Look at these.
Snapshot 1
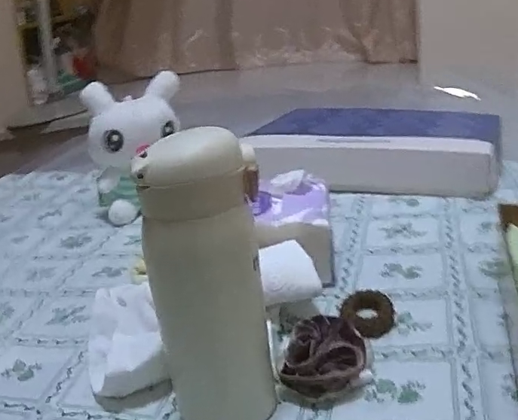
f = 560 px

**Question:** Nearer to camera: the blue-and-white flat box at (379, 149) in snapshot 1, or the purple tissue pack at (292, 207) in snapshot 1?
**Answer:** the purple tissue pack

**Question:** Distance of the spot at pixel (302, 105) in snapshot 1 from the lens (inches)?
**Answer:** approximately 50.5in

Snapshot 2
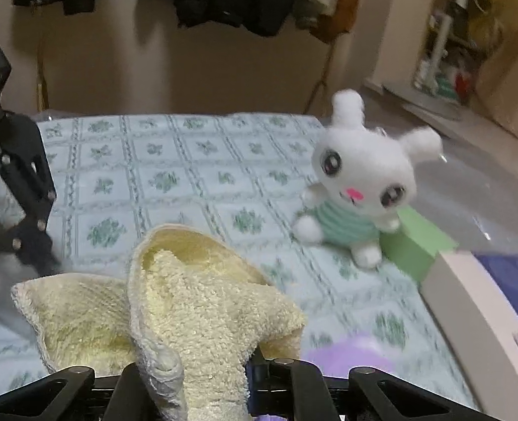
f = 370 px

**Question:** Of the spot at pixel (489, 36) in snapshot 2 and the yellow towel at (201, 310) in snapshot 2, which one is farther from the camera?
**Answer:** the spot at pixel (489, 36) in snapshot 2

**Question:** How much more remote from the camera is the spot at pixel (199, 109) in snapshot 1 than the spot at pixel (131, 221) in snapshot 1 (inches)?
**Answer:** approximately 27.0in

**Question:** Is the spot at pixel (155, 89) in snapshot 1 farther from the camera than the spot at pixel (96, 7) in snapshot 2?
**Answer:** nope

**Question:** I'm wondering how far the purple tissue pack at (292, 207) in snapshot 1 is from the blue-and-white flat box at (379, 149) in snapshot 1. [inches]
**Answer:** approximately 9.0in

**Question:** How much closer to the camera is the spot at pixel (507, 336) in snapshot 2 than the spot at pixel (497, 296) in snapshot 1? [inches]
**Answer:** 6.0in

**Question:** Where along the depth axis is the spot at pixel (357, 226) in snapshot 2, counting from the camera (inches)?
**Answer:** approximately 16.2in

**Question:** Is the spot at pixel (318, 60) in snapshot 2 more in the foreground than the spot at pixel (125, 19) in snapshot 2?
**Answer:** nope

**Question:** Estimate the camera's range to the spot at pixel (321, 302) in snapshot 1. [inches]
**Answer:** approximately 18.5in

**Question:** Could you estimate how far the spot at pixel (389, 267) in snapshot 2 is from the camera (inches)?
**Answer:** approximately 17.1in

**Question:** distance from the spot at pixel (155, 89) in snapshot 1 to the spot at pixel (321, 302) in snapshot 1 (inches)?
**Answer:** approximately 15.2in

